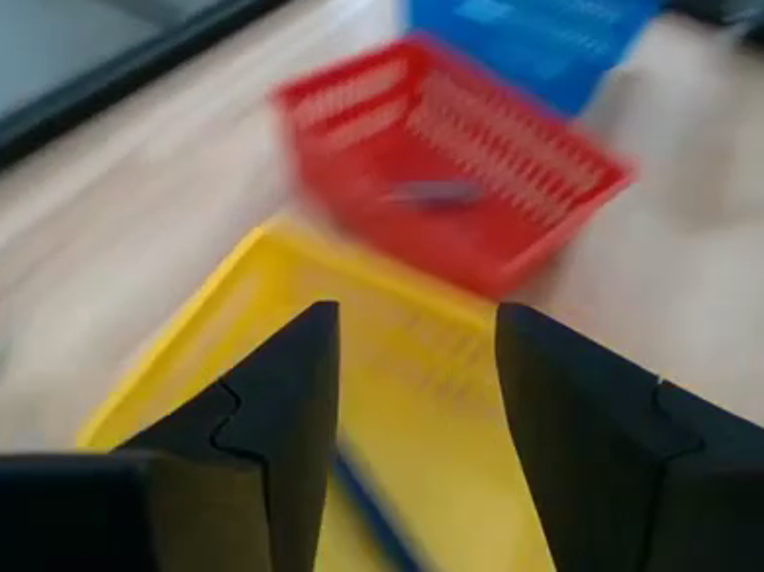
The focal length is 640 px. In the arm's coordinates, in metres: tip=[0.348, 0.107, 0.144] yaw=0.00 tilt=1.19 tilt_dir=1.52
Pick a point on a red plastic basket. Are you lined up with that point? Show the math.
Red plastic basket: at (404, 120)
Going straight down, the gripper lands: below the picture
Offset right in the picture ~ 0.028 m
Offset up in the picture ~ 0.265 m
Picture right, in the arm's axes = (cos(yaw), sin(yaw)) = (cos(0.00), sin(0.00)) = (1.000, 0.000)
Picture up, in the arm's axes = (-sin(yaw), cos(yaw)) = (0.000, 1.000)
Move = offset right * picture right + offset up * picture up = 0.028 * (1.000, 0.000) + 0.265 * (0.000, 1.000) = (0.028, 0.265) m
New position = tip + move = (0.348, 0.107) + (0.028, 0.265) = (0.376, 0.372) m
Distance to move = sqrt(0.028**2 + 0.265**2) = 0.266 m
Lined up (within 0.02 m)? 0.266 >= 0.02, so no
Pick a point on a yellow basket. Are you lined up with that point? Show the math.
Yellow basket: at (422, 398)
Going straight down, the gripper lands: below the picture
Offset right in the picture ~ 0.030 m
Offset up in the picture ~ 0.079 m
Picture right, in the arm's axes = (cos(yaw), sin(yaw)) = (cos(0.00), sin(0.00)) = (1.000, 0.000)
Picture up, in the arm's axes = (-sin(yaw), cos(yaw)) = (0.000, 1.000)
Move = offset right * picture right + offset up * picture up = 0.030 * (1.000, 0.000) + 0.079 * (0.000, 1.000) = (0.030, 0.079) m
New position = tip + move = (0.348, 0.107) + (0.030, 0.079) = (0.378, 0.186) m
Distance to move = sqrt(0.030**2 + 0.079**2) = 0.085 m
Lined up (within 0.02 m)? 0.085 >= 0.02, so no
